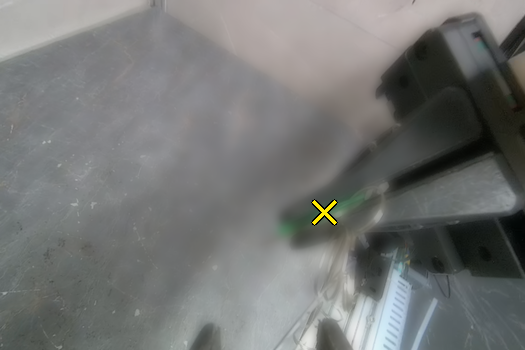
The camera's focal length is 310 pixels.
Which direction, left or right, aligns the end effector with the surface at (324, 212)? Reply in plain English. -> Measured against the claw, the surface at (324, 212) lies right.
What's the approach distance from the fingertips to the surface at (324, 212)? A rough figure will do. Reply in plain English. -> Along where the gripper points, the separation between its tips and the surface at (324, 212) is 30 millimetres.
